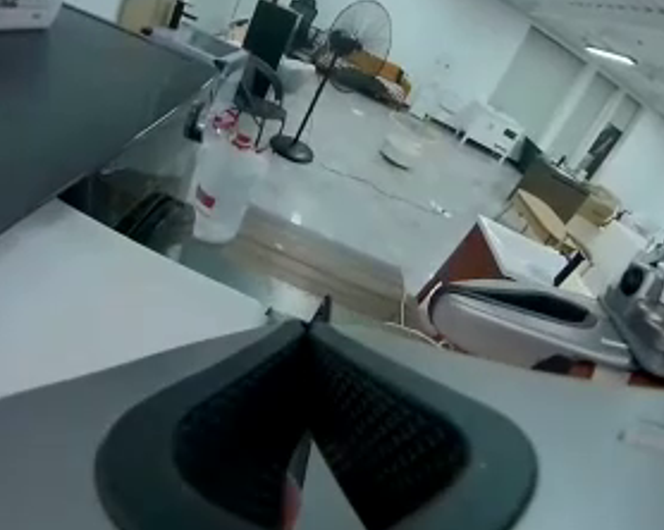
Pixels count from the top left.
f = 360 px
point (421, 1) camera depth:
427.8 centimeters.
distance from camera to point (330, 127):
364.8 centimeters.
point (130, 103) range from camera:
33.6 centimeters.
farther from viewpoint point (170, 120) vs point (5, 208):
Point (170, 120).
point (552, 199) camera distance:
452.0 centimeters.
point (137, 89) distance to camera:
36.4 centimeters.
